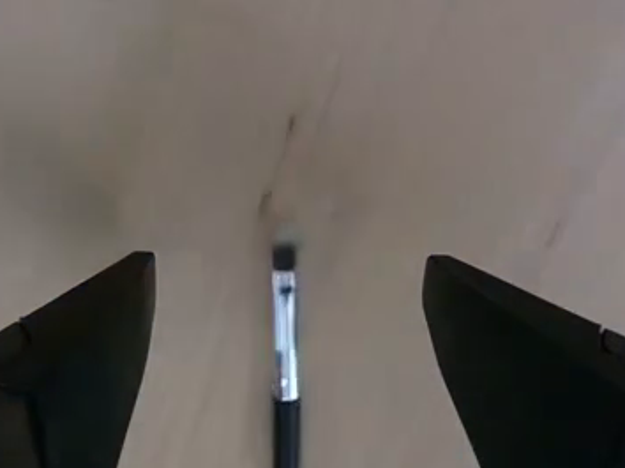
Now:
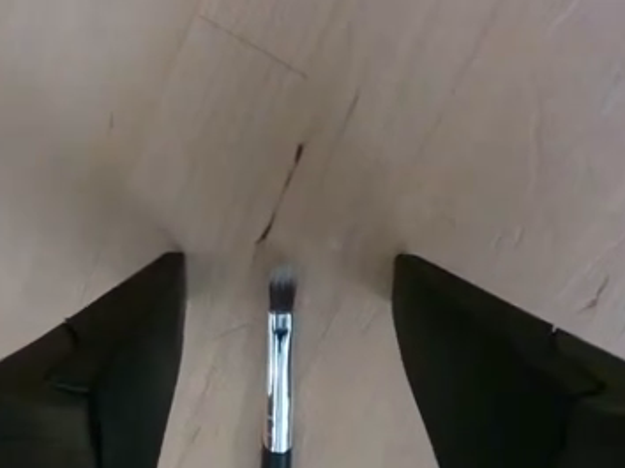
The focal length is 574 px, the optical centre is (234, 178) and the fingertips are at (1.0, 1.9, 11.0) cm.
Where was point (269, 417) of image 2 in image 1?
[278, 371]
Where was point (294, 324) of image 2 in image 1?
[298, 282]
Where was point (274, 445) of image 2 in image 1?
[284, 396]
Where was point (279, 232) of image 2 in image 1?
[279, 196]
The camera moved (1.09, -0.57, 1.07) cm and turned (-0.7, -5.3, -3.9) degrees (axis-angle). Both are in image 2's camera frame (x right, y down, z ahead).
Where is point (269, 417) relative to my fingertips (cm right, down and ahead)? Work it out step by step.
Same point in image 1: (278, 371)
Lens distortion: small
Without the rotation = (278, 371) rotated by (0.7, 5.3, 3.9) degrees = (318, 370)
Parallax in x = 318 − 269 = 49 px
Pixels from centre = 318 − 234 = 84 px
Depth = (focal length × move right − pixels from centre × move ahead) / parallax = (574 × 1.09 − 84 × 1.07) / 49 = (625.66 − 89.88) / 49 = 535.78 / 49 = 10.9 cm
Right of the camera = (x − centre x) × depth / focal length = (269 − 234) × 10.9 / 574 = 0.7 cm
Down from the camera = (y − centre y) × depth / focal length = (417 − 178) × 10.9 / 574 = 4.5 cm
Offset = (right, down, depth) − fingertips = (0.7, 4.5, 10.9) − (1.0, 1.9, 11.0) = (-0.3, 2.6, -0.1) cm
Would closing now pinch that exact spot? no
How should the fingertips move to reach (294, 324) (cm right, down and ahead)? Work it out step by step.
Same point in image 1: (298, 282)
Lens distortion: small
Without the rotation = (298, 282) rotated by (0.7, 5.3, 3.9) degrees = (345, 282)
Parallax in x = 345 − 294 = 51 px
Pixels from centre = 345 − 234 = 111 px
Depth = (focal length × move right − pixels from centre × move ahead) / parallax = (574 × 1.09 − 111 × 1.07) / 51 = (625.66 − 118.77) / 51 = 506.89 / 51 = 9.9 cm
Right of the camera = (x − centre x) × depth / focal length = (294 − 234) × 9.9 / 574 = 1.0 cm
Down from the camera = (y − centre y) × depth / focal length = (324 − 178) × 9.9 / 574 = 2.5 cm
Offset = (right, down, depth) − fingertips = (1.0, 2.5, 9.9) − (1.0, 1.9, 11.0) = (0.0, 0.6, -1.1) cm
Would closing now pinch that exact spot? yes
